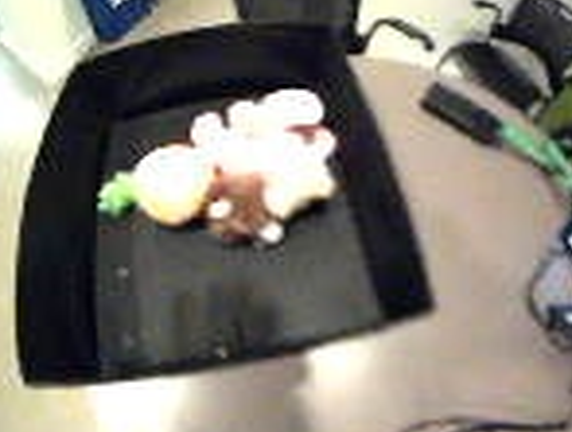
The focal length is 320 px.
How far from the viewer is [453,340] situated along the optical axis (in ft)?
1.139

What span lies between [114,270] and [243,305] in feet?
0.563

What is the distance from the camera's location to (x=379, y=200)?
32.2 centimetres

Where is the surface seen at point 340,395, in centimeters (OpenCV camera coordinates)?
(5.6, 20.3, 32.1)

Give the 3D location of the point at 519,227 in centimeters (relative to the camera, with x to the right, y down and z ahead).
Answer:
(37.5, 2.2, 42.2)

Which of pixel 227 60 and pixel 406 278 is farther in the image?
pixel 227 60

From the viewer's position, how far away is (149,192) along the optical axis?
32.0 cm

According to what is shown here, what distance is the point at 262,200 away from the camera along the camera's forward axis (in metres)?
0.350

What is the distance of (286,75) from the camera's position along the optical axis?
1.518 feet

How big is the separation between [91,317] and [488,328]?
508 millimetres

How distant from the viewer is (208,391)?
32.0 cm

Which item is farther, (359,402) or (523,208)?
(523,208)

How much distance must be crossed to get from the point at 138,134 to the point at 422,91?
0.515 metres

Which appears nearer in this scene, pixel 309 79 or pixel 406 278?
pixel 406 278

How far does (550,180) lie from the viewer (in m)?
0.470

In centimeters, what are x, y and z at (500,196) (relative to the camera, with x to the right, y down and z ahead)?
(35.2, -3.1, 44.6)

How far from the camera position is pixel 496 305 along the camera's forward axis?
36.6cm

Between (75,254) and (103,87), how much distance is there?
248mm

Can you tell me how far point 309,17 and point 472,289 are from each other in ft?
3.024

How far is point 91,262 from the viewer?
363mm

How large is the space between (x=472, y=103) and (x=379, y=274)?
15.22 inches
